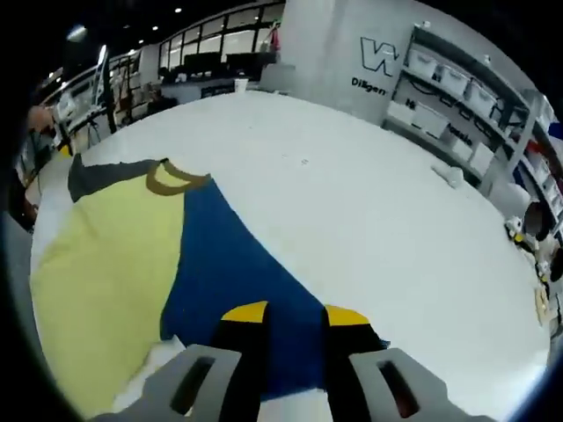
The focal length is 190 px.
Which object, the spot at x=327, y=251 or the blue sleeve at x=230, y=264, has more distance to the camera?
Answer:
spot at x=327, y=251
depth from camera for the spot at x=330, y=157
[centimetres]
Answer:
36.3
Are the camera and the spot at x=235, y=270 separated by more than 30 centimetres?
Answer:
no
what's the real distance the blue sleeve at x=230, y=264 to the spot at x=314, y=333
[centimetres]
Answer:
10.2
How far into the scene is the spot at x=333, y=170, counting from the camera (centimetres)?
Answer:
33.0
